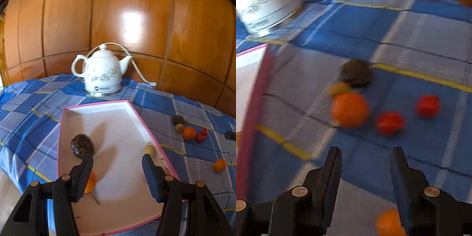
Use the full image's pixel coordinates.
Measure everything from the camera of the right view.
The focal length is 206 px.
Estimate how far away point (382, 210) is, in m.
0.172
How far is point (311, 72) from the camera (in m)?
0.297
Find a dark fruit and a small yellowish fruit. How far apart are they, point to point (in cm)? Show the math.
Dark fruit: at (355, 73), depth: about 25.6 cm
Small yellowish fruit: at (338, 88), depth: about 24.3 cm
Offset across the image: about 2.8 cm
Depth offset = 25.6 - 24.3 = 1.3 cm
Distance = sqrt(offset across the image^2 + depth offset^2) = sqrt(2.8^2 + 1.3^2) = 3.1 cm
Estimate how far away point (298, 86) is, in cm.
28.3
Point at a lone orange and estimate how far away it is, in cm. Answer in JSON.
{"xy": [393, 229], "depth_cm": 13.7}
